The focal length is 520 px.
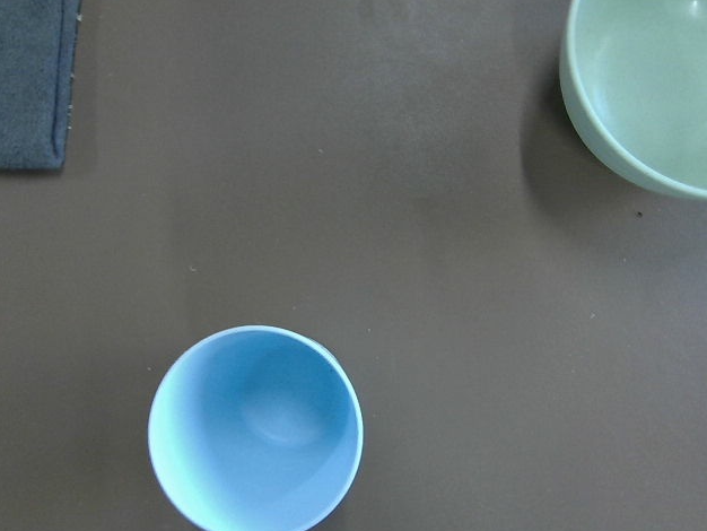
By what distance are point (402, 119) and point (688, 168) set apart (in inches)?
5.72

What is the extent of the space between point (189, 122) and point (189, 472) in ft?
0.583

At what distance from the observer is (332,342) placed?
0.271 metres

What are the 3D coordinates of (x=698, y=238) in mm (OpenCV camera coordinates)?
(178, -14, 268)

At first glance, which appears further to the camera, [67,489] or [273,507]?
[67,489]

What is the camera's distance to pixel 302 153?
27.8 cm

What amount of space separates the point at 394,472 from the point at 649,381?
137 millimetres

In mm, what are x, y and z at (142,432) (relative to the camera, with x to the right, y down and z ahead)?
(-109, 86, 272)

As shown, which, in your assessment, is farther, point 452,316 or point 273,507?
point 452,316

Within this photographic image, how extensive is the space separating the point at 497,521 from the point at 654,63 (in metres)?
0.248

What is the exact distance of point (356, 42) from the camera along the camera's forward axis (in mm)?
281

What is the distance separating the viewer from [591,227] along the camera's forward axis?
27.0 centimetres

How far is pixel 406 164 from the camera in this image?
27.6cm

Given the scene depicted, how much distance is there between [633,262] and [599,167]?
52 mm

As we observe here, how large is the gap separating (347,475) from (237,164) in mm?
169

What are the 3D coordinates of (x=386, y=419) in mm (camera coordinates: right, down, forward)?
(17, 79, 267)

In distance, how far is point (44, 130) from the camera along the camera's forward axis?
270mm

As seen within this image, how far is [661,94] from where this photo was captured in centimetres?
26.9

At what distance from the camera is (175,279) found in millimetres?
276

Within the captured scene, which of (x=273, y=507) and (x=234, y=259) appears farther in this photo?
(x=234, y=259)

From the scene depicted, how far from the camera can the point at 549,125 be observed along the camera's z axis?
27.4 centimetres
